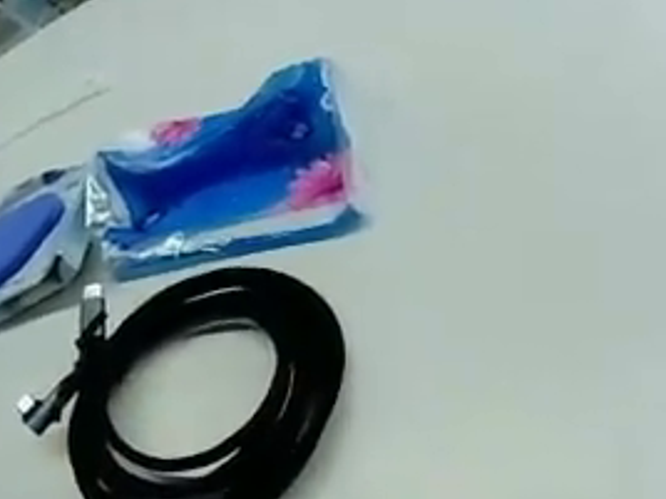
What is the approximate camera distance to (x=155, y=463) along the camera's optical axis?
152 millimetres

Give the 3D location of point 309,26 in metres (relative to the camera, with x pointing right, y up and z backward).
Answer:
(-0.013, 0.166, -0.364)

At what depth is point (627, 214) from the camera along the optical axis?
17.0 cm

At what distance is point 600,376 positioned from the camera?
0.448ft

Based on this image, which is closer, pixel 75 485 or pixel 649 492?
pixel 649 492

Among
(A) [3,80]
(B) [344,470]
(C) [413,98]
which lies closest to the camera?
(B) [344,470]

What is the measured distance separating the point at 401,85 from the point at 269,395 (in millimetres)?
183

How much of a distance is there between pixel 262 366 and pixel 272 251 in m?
0.054

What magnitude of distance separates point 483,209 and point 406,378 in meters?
0.074

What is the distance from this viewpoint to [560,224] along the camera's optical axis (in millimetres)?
177

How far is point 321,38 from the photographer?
13.38 inches

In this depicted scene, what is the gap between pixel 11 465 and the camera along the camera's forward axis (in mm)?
185

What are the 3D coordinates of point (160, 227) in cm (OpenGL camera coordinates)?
(-8.1, 1.2, -24.2)

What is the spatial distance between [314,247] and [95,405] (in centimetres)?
10.5

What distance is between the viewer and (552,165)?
19.7 cm

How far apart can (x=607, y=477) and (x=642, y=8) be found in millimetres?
285

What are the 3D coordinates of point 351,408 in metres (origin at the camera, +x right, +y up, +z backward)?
(0.006, -0.048, -0.156)

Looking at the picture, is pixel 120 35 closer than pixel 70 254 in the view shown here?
No

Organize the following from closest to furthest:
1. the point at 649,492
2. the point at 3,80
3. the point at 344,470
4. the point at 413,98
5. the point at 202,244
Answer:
the point at 649,492
the point at 344,470
the point at 202,244
the point at 413,98
the point at 3,80

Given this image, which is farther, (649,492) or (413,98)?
(413,98)

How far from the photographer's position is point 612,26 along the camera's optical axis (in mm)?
255

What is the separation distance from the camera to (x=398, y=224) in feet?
0.661

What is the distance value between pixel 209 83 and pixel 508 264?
0.262m
